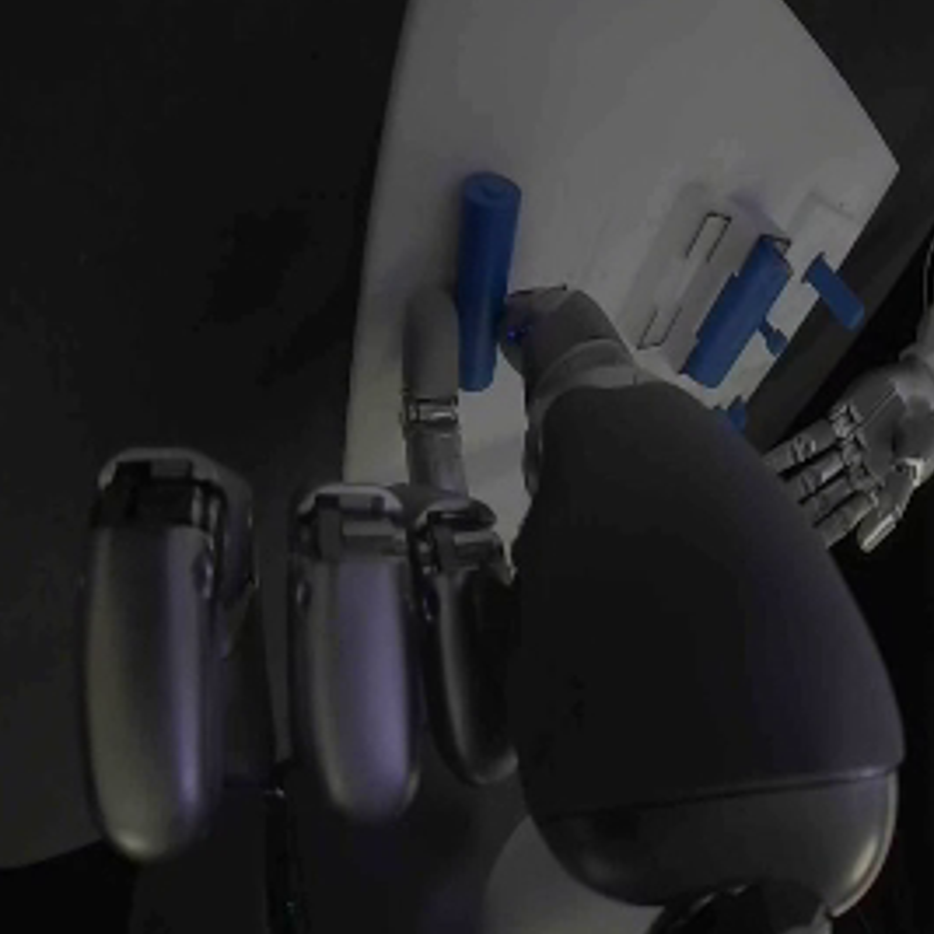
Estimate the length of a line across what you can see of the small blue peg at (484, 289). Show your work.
Physical size ≈ 5.3 cm
Opposite edges: (479, 390), (491, 174)
Size in the image = √((491 − 479)² + (390 − 174)²) = 216 px
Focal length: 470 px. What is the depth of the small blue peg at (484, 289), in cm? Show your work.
Depth = focal length × physical size ÷ size in the image = 470 × 5.3 ÷ 216 = 11.5 cm
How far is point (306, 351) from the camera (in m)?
0.12
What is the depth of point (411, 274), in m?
0.12
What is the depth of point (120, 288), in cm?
7.8
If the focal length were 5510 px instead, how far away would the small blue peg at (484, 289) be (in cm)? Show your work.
Depth = focal length × physical size ÷ size in the image = 5510 × 5.3 ÷ 216 = 135.2 cm
